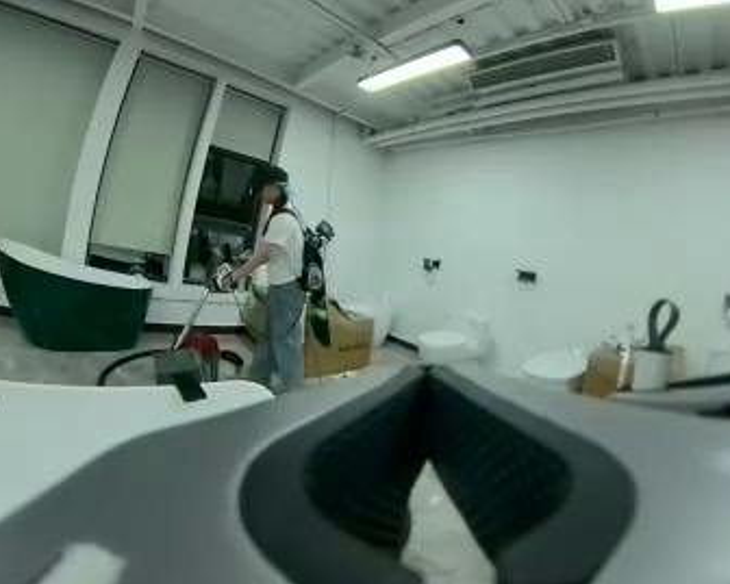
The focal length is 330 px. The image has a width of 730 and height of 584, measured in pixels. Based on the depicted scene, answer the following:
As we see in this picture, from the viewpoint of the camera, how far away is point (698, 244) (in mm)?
1628

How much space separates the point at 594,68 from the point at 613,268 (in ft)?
5.00

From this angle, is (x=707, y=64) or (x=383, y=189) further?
(x=383, y=189)

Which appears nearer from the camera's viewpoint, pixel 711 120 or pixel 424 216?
pixel 711 120

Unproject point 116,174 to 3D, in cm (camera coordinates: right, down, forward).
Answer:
(-229.4, -91.4, 253.4)

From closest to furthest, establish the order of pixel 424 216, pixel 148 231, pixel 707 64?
pixel 707 64, pixel 148 231, pixel 424 216

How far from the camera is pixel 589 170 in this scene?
85.78 inches

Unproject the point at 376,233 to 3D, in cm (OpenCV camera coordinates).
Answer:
(14.5, -74.0, 413.9)

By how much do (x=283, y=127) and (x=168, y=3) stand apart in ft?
5.41

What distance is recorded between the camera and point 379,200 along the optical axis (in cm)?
410.3

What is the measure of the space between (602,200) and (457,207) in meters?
1.45

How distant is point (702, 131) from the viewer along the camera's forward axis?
4.784 ft

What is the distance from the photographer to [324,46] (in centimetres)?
237.1

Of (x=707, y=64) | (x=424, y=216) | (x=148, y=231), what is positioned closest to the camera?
(x=707, y=64)

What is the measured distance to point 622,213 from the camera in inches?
79.77

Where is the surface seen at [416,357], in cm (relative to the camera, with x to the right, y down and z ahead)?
(51.9, 69.0, 346.6)

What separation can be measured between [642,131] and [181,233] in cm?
416.7

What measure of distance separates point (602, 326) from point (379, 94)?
10.292 ft

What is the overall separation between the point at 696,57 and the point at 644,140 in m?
0.81

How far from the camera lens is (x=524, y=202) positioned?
2.65 m

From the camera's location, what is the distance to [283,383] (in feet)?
7.04

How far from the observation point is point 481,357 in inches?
110.72
